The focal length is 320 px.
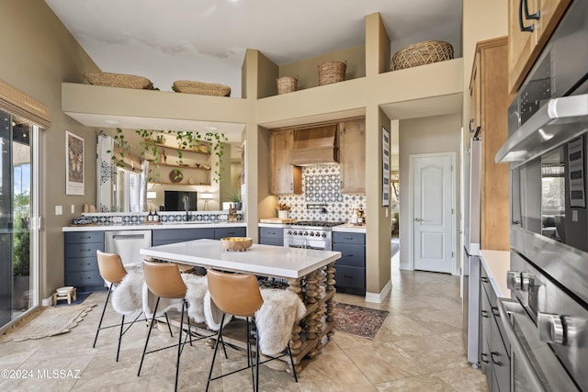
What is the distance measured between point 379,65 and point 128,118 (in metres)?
3.61

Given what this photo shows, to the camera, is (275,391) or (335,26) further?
(335,26)

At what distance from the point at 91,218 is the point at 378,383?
4.59 metres

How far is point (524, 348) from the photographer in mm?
811

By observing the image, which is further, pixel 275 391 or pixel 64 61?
pixel 64 61

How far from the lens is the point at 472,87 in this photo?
2.63m

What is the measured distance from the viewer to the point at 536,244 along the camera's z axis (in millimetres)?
863

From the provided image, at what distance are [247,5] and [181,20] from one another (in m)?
0.95

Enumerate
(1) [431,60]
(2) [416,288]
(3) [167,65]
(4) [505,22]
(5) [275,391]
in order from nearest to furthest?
(5) [275,391]
(4) [505,22]
(1) [431,60]
(2) [416,288]
(3) [167,65]

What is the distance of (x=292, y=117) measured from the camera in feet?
14.9

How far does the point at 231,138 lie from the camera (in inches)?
333

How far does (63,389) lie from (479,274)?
118 inches

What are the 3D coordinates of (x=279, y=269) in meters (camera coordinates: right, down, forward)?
(-0.10, 0.52, 2.24)

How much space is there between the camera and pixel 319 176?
5.24 m

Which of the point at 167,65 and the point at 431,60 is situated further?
the point at 167,65

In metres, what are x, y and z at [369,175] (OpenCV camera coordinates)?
(0.97, -0.26, 4.02)

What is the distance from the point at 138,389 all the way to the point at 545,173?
261cm

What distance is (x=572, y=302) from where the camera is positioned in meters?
0.60

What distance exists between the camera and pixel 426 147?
557cm

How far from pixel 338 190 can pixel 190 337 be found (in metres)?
3.14

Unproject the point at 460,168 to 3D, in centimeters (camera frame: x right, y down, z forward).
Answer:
(272, -45, 514)

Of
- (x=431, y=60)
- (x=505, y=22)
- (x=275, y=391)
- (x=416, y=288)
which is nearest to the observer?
(x=275, y=391)

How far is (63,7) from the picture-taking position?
3.81m
